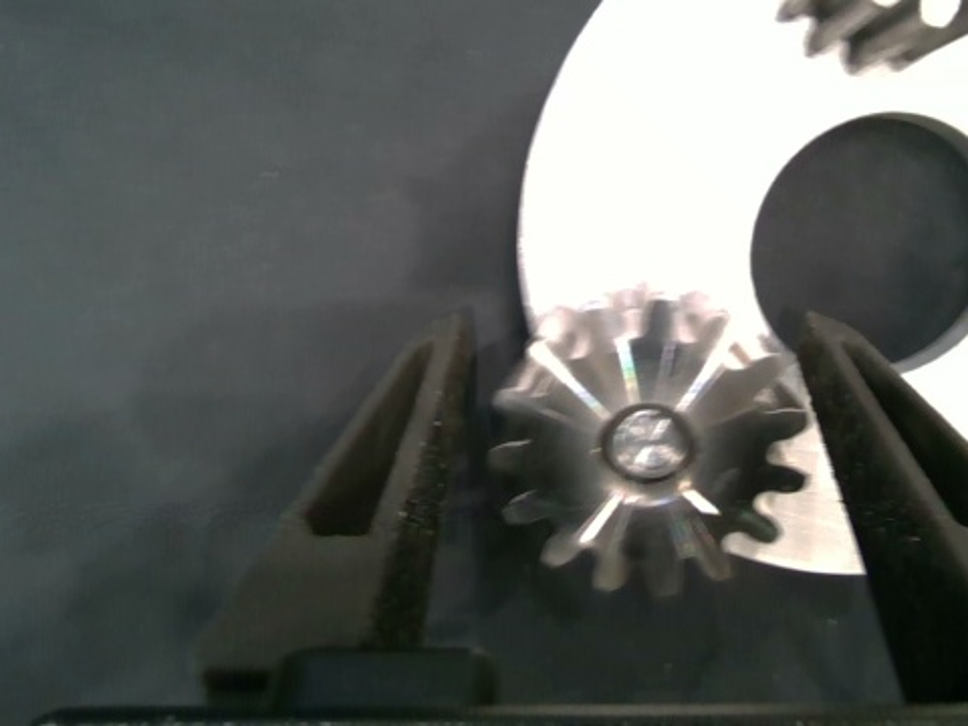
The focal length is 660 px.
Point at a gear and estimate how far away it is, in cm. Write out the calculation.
Position in the image: (646, 404)
Edge pixels: (639, 568), (659, 296)
Size in pixels = sqrt((659 - 639)**2 + (568 - 296)**2) = 273 px
Actual size ~ 4.3 cm
Depth = focal length * actual size / size in pixels = 660 * 4.3 / 273 = 10.4 cm
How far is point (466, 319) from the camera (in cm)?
12.5
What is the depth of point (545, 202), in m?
0.12
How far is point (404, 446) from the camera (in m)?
0.09
